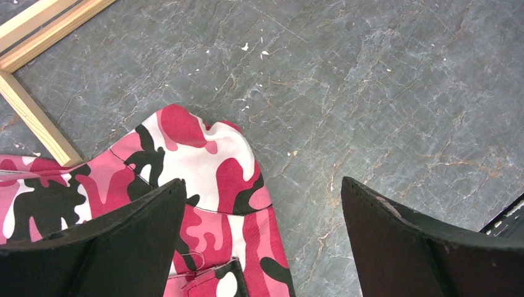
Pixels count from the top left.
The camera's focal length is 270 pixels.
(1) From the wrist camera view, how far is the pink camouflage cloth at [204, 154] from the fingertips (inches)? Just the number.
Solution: 5.6
